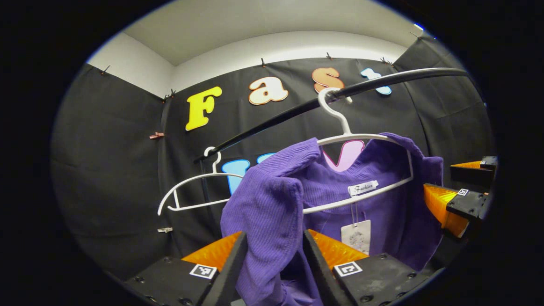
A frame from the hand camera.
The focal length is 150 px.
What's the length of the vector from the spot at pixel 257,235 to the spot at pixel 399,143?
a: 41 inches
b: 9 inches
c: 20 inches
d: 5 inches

b

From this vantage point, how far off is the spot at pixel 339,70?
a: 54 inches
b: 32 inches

b

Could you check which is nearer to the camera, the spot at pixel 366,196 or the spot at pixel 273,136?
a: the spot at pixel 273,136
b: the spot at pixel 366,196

b

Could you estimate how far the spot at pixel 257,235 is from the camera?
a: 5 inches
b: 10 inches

a

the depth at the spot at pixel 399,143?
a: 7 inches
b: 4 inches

a

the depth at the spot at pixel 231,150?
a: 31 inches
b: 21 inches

a

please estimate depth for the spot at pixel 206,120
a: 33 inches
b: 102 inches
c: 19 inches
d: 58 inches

a

